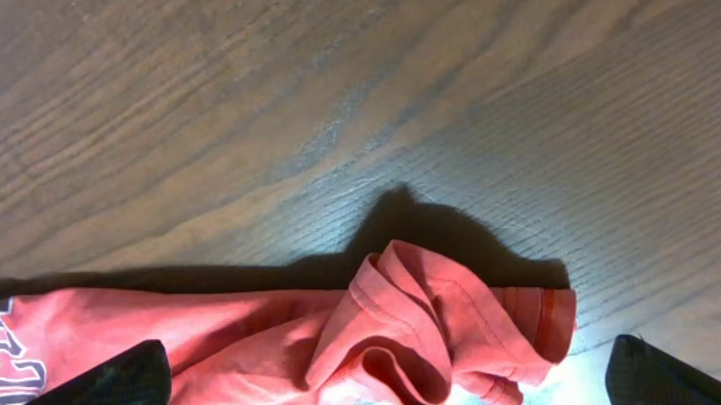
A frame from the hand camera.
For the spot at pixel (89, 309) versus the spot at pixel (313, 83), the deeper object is the spot at pixel (89, 309).
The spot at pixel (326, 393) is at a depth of 0.244m.
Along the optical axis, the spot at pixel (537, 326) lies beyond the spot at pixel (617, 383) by 0.142m.
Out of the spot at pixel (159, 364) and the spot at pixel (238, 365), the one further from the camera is the spot at pixel (238, 365).
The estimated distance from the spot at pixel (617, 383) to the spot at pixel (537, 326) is 0.150m.
